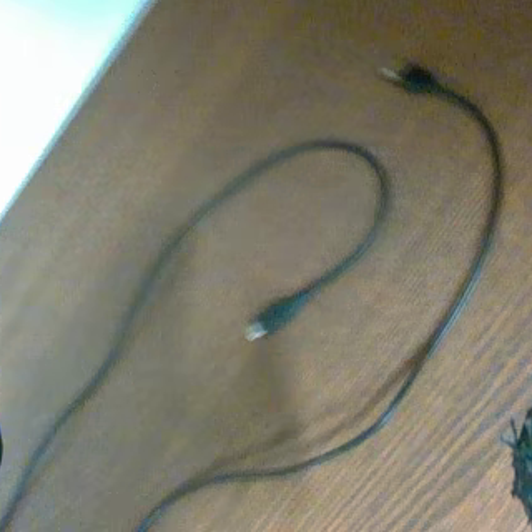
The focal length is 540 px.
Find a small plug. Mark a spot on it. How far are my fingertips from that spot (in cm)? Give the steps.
Where the fingertips would meet: at (261, 430), depth ~ 9.5 cm
Small plug: at (280, 313), depth ~ 31.5 cm
Forward = object depth - fingertip depth = 31.5 - 9.5 = 22.0 cm
Right of the fingertips ~ 1.0 cm
Down from the fingertips ~ 1.3 cm
Distance = sqrt(forward**2 + right**2 + down**2) = sqrt(22.0**2 + 1.0**2 + 1.3**2) = 22.1 cm
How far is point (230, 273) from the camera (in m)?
0.341
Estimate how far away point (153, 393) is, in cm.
33.9
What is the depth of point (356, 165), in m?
0.322
